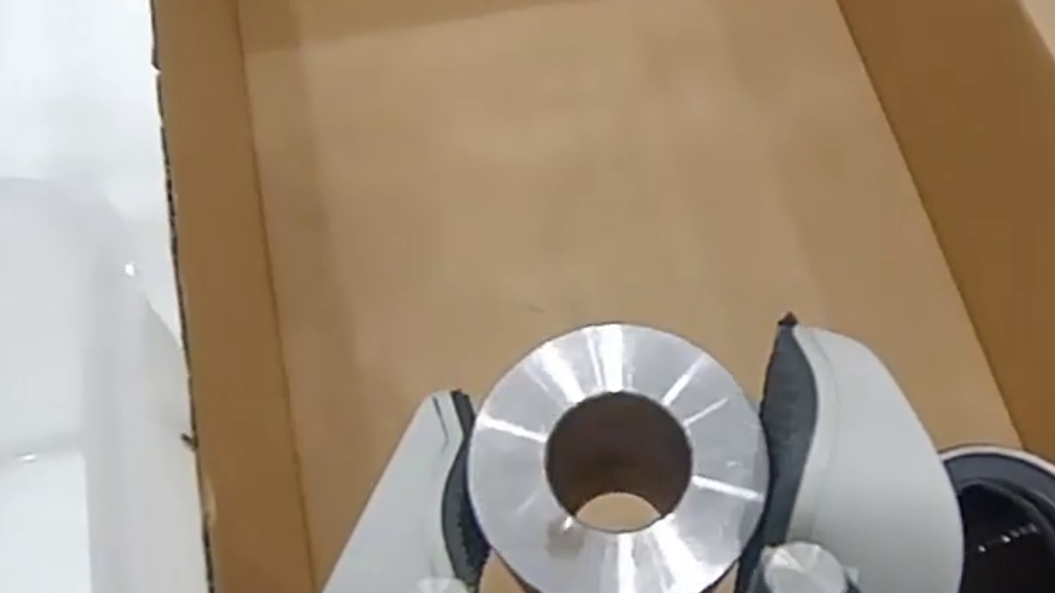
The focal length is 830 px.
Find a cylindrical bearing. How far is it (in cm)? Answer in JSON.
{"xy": [688, 427], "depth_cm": 11.1}
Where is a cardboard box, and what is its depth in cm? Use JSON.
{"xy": [943, 32], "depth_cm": 24.2}
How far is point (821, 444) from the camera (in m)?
0.10
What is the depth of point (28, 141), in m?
0.25
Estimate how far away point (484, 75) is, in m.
0.27
